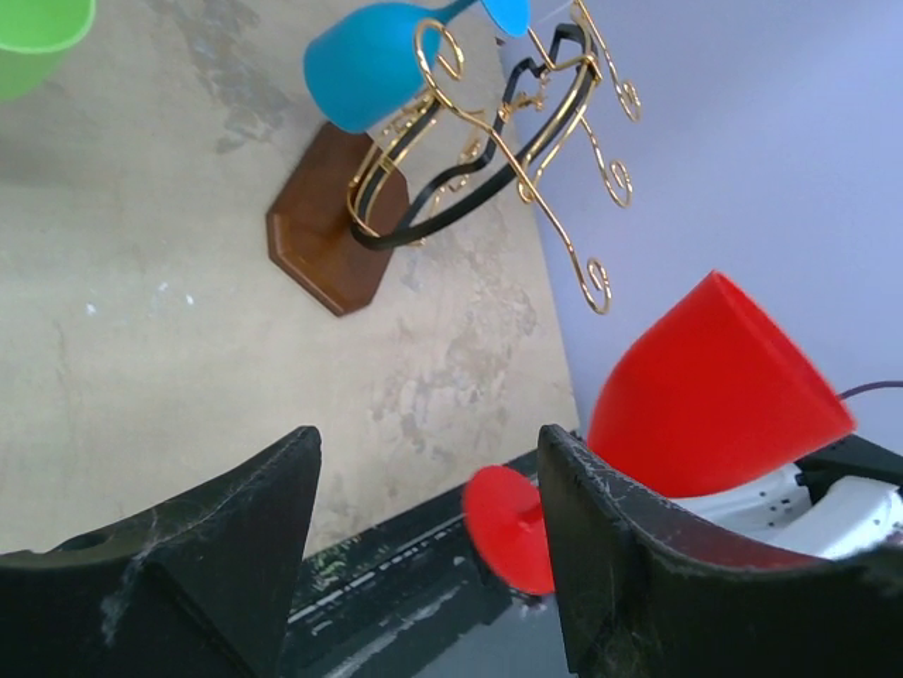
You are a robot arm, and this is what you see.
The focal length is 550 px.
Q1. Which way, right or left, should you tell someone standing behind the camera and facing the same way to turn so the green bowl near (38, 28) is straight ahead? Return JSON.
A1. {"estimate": "left"}

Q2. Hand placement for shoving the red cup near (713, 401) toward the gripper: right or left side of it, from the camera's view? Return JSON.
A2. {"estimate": "right"}

